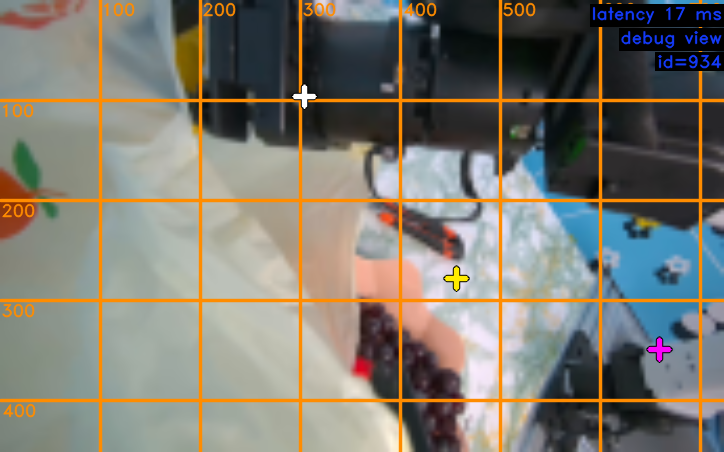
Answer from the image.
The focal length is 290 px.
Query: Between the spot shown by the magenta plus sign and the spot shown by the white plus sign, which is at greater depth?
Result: the spot shown by the magenta plus sign
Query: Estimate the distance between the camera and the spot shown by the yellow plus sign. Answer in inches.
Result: 17.1 inches
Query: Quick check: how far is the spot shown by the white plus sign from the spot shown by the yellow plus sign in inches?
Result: 14.7 inches
